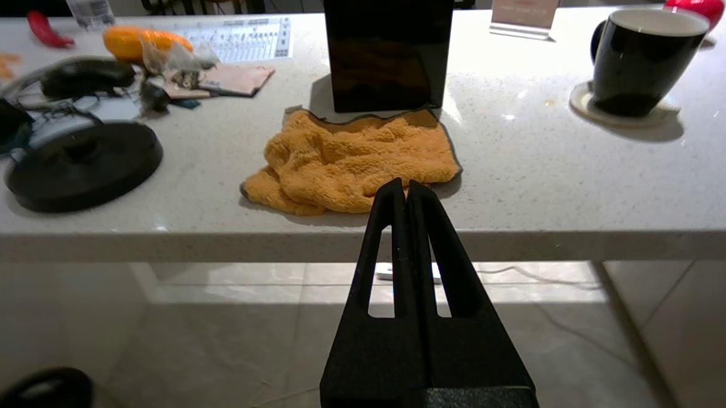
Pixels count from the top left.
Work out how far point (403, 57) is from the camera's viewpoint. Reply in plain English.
It's about 42.8 cm away.
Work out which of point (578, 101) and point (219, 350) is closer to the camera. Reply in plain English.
Point (578, 101), by the look of it.
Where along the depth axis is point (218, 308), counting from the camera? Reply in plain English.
Somewhere near 128.2 cm.
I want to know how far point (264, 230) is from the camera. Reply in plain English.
Close to 32.6 cm.
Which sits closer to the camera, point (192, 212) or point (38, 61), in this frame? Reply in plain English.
Point (192, 212) is closest.
